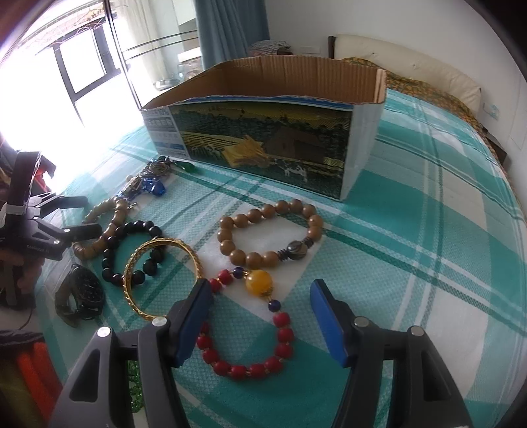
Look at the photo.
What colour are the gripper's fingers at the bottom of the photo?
The gripper's fingers are black.
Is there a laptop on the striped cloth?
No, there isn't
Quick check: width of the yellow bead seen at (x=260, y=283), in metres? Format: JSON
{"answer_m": 0.017}
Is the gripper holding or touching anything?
A beaded bracelet, it seems
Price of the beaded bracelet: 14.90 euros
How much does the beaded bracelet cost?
14.90 euros
